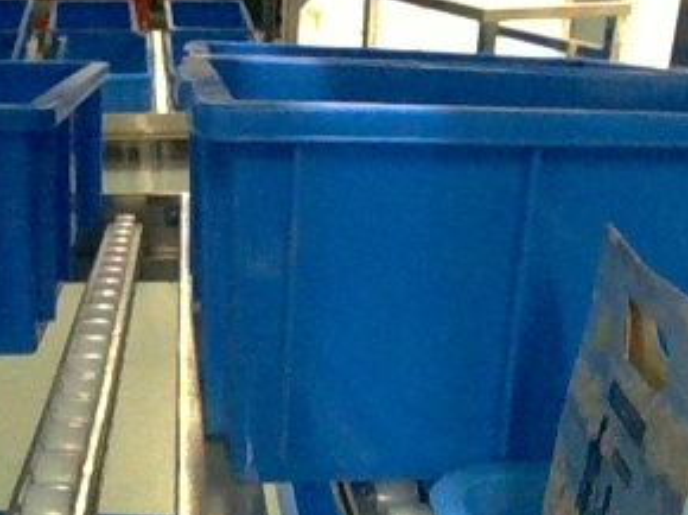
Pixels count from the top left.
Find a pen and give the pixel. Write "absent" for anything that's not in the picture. absent
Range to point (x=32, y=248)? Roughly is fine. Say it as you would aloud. Twenty-five inches.
